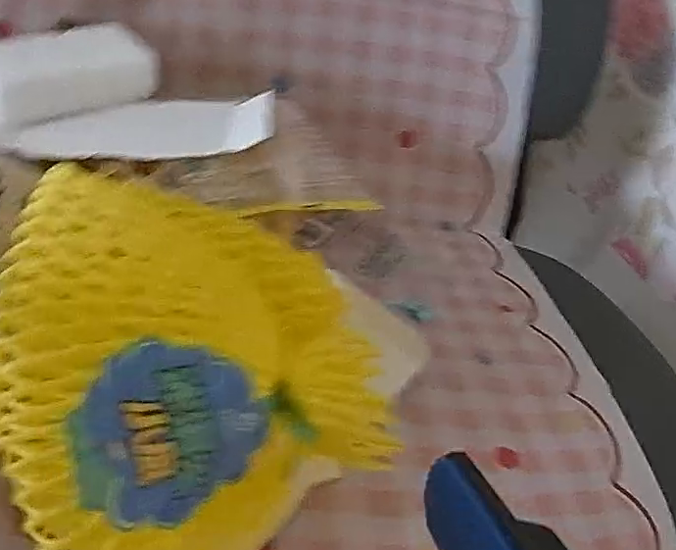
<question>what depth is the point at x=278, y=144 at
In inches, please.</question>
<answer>That's 12.8 in.</answer>
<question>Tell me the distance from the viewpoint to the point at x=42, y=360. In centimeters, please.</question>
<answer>18.4 cm or so.</answer>
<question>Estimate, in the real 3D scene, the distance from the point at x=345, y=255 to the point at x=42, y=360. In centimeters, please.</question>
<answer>Roughly 27.7 cm.</answer>
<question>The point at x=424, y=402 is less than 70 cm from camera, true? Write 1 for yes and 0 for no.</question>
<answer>1</answer>
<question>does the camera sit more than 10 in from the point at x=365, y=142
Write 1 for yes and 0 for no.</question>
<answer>1</answer>
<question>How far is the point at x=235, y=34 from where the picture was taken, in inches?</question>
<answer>Somewhere near 16.9 in.</answer>
